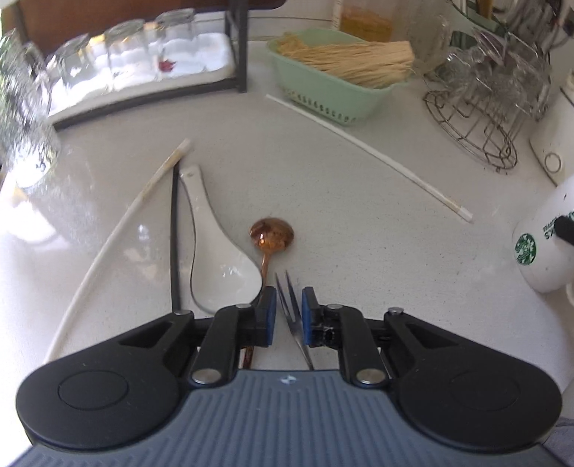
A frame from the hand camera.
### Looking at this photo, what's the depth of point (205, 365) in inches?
Approximately 2.5 inches.

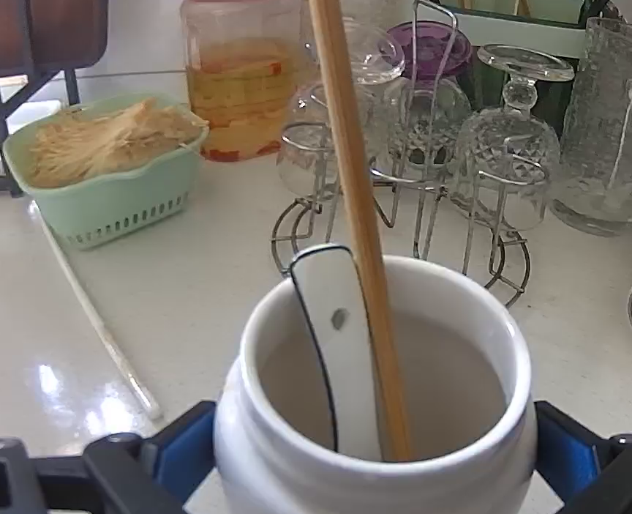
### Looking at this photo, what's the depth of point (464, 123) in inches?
Approximately 13.1 inches.

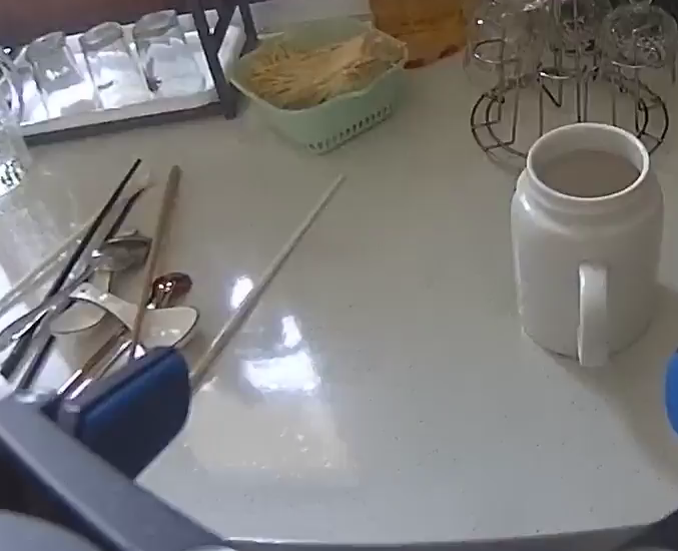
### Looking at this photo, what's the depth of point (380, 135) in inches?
Approximately 25.2 inches.

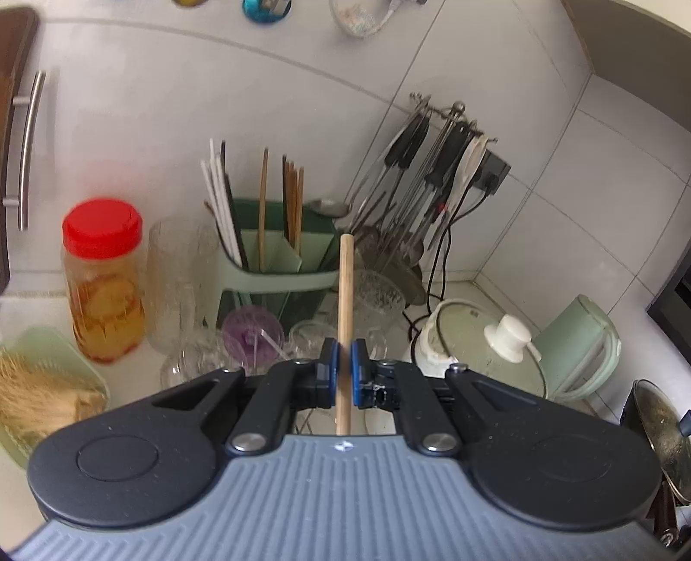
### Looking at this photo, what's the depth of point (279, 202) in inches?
Approximately 16.0 inches.

